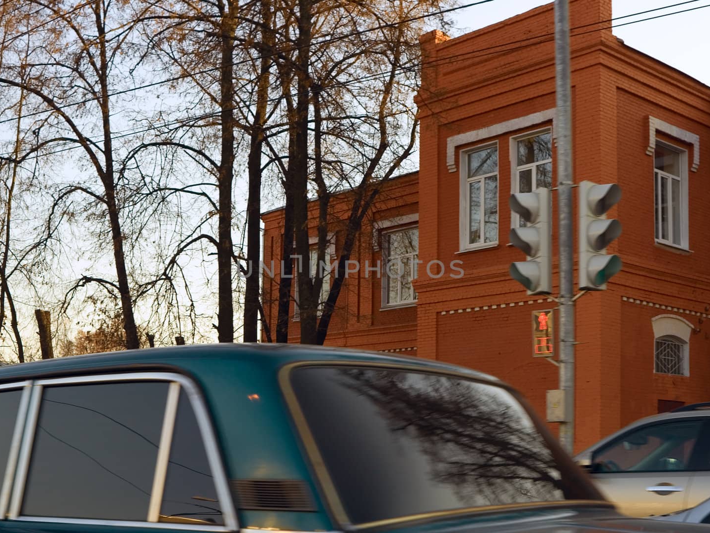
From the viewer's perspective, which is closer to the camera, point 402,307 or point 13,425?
point 13,425

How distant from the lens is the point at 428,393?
3.12m

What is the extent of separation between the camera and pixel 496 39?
1981cm

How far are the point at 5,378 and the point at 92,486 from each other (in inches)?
28.9

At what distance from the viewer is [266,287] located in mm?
24018

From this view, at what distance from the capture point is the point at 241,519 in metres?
2.57

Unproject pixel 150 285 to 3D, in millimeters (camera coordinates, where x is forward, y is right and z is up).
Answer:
(20209, -4102, -380)

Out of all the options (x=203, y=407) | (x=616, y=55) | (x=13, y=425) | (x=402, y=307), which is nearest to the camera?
(x=203, y=407)

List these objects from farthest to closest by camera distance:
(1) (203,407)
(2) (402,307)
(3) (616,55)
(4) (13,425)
1. (2) (402,307)
2. (3) (616,55)
3. (4) (13,425)
4. (1) (203,407)

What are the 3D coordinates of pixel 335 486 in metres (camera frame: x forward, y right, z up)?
(2.51, -0.05, -0.55)

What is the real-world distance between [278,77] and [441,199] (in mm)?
4342

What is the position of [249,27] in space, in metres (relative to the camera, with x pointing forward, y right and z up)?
(19.30, -2.01, 4.56)

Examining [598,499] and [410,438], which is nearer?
[410,438]

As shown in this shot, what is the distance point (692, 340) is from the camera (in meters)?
19.4

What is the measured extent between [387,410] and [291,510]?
515 millimetres

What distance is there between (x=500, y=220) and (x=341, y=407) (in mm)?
17273

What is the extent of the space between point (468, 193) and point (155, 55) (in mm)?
6799

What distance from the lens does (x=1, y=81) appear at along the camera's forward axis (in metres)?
23.5

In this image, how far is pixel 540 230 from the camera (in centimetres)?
949

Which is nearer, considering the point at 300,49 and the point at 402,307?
the point at 300,49

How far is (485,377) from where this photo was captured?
3562 millimetres

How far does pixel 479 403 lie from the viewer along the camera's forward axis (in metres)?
3.33

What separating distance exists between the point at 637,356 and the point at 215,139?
898 centimetres
